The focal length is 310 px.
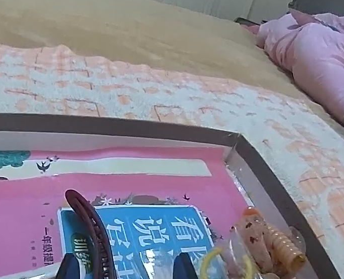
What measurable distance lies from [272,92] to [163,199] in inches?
21.08

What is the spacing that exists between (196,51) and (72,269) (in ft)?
2.519

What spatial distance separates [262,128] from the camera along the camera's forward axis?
19.03 inches

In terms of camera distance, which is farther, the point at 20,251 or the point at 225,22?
the point at 225,22

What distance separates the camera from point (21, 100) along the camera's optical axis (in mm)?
333

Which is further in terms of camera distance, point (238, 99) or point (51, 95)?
point (238, 99)

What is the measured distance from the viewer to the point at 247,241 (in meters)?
0.218

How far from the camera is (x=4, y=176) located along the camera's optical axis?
8.91 inches

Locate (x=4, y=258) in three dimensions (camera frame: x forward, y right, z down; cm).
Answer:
(16.8, -10.8, 7.5)

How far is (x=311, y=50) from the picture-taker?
2.798 ft

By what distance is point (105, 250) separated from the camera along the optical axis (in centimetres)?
17.4

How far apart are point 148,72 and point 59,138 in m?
0.276

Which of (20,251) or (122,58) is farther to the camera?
(122,58)

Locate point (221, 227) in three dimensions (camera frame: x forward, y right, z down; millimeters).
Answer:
(266, 46, 77)

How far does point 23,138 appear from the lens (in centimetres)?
25.4

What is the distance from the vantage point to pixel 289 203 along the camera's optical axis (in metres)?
0.281

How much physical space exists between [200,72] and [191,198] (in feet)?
1.328
